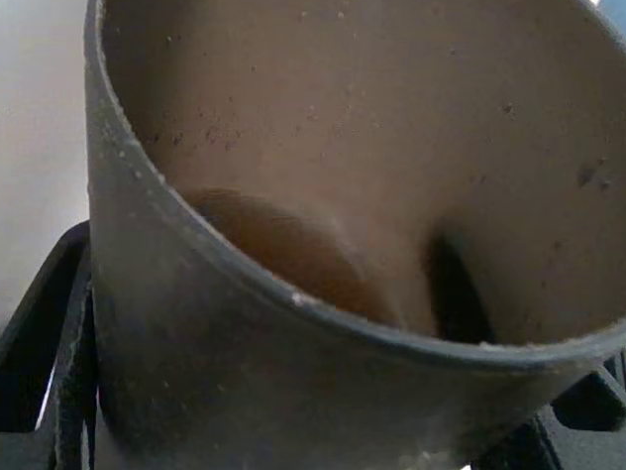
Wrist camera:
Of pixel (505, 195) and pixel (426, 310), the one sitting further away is pixel (426, 310).
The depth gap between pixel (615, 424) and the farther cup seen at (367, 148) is 42 mm.
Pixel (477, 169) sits 143 mm from the camera.
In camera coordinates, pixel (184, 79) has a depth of 136 mm.
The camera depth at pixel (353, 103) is 152 mm.
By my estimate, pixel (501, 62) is 133 mm from the camera.
